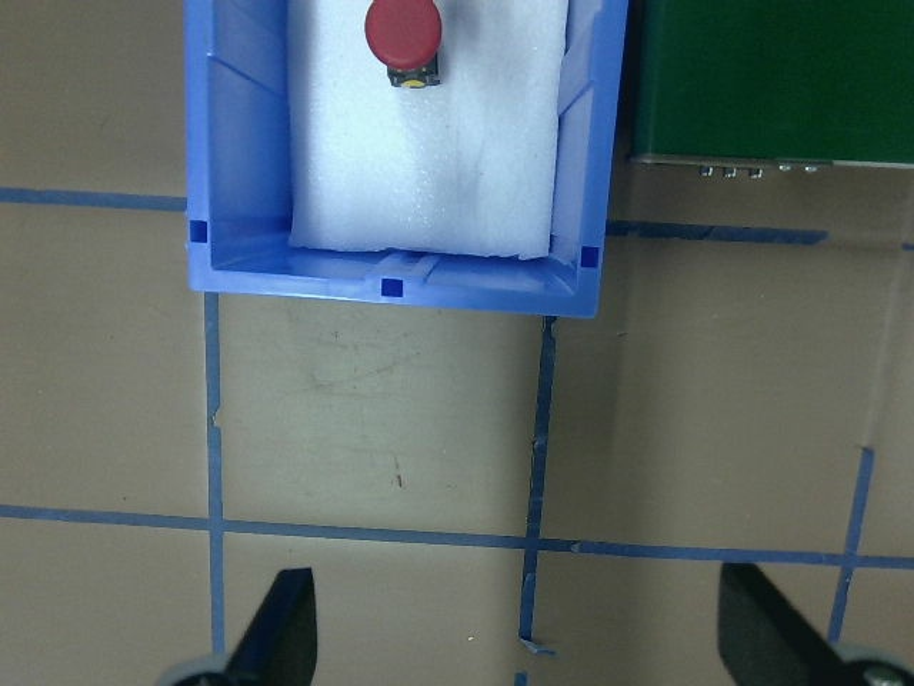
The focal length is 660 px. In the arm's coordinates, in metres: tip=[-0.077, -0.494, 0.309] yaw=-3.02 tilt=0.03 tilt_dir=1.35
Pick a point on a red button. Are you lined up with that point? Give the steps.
Red button: at (402, 30)
Where the gripper would land: (485, 363)
Error right in the picture ≈ -0.040 m
Error up in the picture ≈ 0.187 m
Picture right, in the arm's axes = (cos(yaw), sin(yaw)) = (cos(-3.02), sin(-3.02)) = (-0.993, -0.121)
Picture up, in the arm's axes = (-sin(yaw), cos(yaw)) = (0.121, -0.993)
Move = error right × picture right + error up × picture up = -0.040 × (-0.993, -0.121) + 0.187 × (0.121, -0.993) = (0.062, -0.181) m
Target = tip + move = (-0.077, -0.494) + (0.062, -0.181) = (-0.015, -0.675) m
Distance to move = √(0.062² + (-0.181)²) = 0.191 m
Lined up (within 0.02 m)? 0.191 ≥ 0.02, so no
